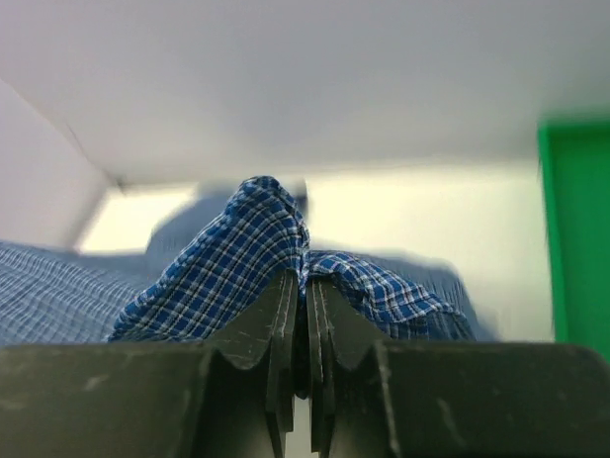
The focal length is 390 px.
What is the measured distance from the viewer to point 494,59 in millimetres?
522

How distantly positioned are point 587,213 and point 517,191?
0.292 ft

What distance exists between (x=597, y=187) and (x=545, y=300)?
0.18m

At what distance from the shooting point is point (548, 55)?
0.50 meters

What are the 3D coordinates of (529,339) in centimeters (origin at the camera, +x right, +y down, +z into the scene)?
(25.5, 12.6, 44.1)

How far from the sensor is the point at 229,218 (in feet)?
0.45

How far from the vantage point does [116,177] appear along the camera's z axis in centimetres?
100.1

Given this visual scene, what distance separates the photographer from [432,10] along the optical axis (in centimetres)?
48.5

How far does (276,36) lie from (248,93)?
0.13m

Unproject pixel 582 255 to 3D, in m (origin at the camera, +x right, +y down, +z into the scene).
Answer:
(0.335, 0.032, 0.465)

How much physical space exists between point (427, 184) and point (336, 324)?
1.830 feet

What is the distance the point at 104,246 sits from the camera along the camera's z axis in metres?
0.78

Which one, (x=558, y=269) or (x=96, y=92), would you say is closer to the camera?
(x=558, y=269)

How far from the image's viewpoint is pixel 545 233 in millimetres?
501

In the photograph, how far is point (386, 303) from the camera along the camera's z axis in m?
0.14

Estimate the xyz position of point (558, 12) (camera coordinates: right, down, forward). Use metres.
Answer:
(0.301, -0.257, 0.456)

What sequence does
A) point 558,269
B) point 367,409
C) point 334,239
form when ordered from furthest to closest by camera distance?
point 334,239, point 558,269, point 367,409

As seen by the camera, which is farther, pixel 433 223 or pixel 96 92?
pixel 96 92

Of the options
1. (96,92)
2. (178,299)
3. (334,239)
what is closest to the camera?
(178,299)

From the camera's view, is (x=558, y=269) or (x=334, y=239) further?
(x=334, y=239)

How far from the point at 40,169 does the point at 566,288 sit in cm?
97.8

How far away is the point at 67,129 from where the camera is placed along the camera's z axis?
870 millimetres

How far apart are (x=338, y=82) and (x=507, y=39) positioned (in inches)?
9.38
